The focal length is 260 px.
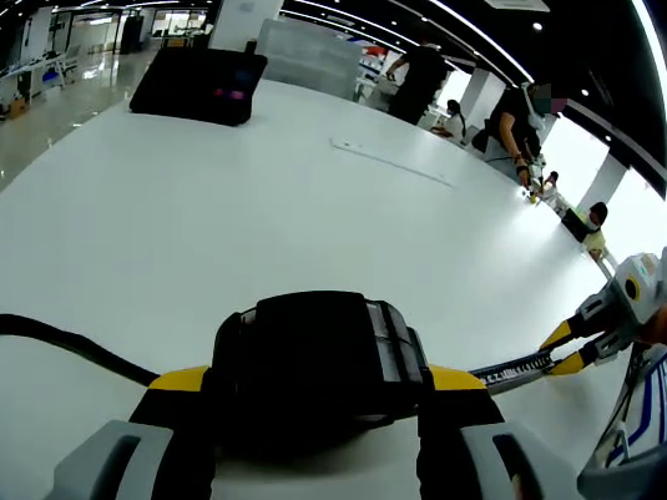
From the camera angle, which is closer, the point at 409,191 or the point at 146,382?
the point at 146,382

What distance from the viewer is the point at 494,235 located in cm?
44.2

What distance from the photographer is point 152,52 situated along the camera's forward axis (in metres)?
2.86

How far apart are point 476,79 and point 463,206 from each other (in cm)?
638.3

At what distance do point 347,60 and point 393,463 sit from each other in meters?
1.24

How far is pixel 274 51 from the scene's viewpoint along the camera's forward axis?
2.627 ft

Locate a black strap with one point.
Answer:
(60, 339)

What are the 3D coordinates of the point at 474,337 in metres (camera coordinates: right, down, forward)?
(0.137, 0.085, 0.221)

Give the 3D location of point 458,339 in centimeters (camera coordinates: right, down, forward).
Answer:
(11.4, 8.2, 21.2)

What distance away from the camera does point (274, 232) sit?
0.23 meters

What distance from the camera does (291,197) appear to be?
0.28 meters

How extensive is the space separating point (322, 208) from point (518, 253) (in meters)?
0.41

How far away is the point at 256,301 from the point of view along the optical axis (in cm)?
17.7

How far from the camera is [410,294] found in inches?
9.25

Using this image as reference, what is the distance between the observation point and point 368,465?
0.12 metres

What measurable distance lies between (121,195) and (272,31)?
0.96 meters

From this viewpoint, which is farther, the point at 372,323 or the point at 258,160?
the point at 258,160

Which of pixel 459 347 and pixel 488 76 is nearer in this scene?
pixel 459 347
